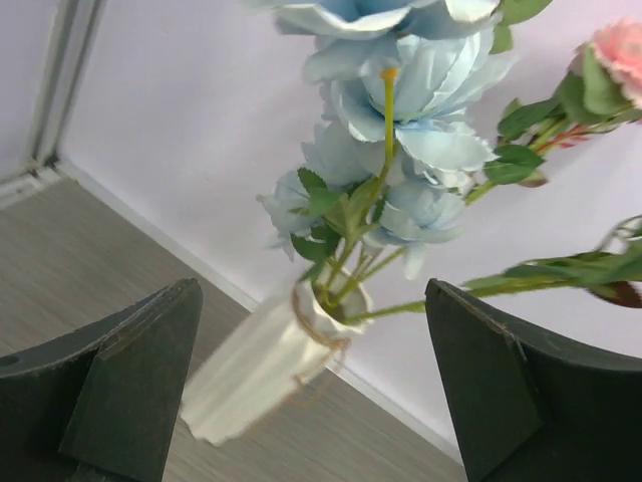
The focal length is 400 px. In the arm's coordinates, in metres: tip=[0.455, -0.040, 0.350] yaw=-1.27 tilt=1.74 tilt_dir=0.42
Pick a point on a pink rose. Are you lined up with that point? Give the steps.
Pink rose: at (616, 44)
Going straight down, the gripper lands: below the picture
Offset right in the picture ≈ 0.138 m
Offset up in the picture ≈ 0.184 m
Picture right, in the arm's axes = (cos(yaw), sin(yaw)) = (cos(-1.27), sin(-1.27)) = (0.296, -0.955)
Picture up, in the arm's axes = (-sin(yaw), cos(yaw)) = (0.955, 0.296)
Move = offset right * picture right + offset up * picture up = 0.138 * (0.296, -0.955) + 0.184 * (0.955, 0.296) = (0.217, -0.077) m
New position = tip + move = (0.455, -0.040) + (0.217, -0.077) = (0.672, -0.117) m
Length of the move = sqrt(0.217^2 + (-0.077)^2) = 0.230 m
Lined up (within 0.02 m)? 0.230 >= 0.02, so no
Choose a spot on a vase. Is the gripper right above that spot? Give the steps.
Vase: at (288, 340)
Going straight down, the gripper lands: below the picture
Offset right in the picture ≈ 0.069 m
Offset up in the picture ≈ 0.087 m
Picture right, in the arm's axes = (cos(yaw), sin(yaw)) = (cos(-1.27), sin(-1.27)) = (0.296, -0.955)
Picture up, in the arm's axes = (-sin(yaw), cos(yaw)) = (0.955, 0.296)
Move = offset right * picture right + offset up * picture up = 0.069 * (0.296, -0.955) + 0.087 * (0.955, 0.296) = (0.104, -0.040) m
New position = tip + move = (0.455, -0.040) + (0.104, -0.040) = (0.559, -0.080) m
Length of the move = sqrt(0.104^2 + (-0.040)^2) = 0.111 m
Lined up (within 0.02 m)? 0.111 >= 0.02, so no
